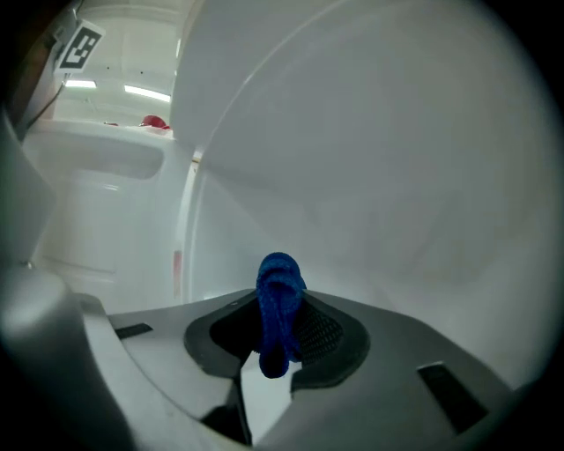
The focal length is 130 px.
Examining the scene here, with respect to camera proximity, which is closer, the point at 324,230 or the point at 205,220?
the point at 205,220

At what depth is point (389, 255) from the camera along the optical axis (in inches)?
4.88

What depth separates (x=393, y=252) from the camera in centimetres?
12.1

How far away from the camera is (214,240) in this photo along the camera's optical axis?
0.130 meters

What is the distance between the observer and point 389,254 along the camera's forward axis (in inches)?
4.87

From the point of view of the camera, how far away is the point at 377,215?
5.38 inches

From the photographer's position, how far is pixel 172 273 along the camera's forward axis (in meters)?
0.117

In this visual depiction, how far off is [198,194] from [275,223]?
0.328 feet

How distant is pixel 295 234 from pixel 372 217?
0.108 m

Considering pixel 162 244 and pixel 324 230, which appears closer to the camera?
pixel 162 244

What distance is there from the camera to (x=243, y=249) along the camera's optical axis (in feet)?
0.491

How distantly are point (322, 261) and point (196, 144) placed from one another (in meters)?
0.224

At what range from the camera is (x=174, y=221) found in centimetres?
12.2

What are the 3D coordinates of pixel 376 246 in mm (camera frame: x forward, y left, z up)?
(136, -109, -26)

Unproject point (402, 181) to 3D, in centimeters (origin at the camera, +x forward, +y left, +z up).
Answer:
(11.3, -13.0, 4.7)

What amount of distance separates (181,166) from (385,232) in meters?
0.244
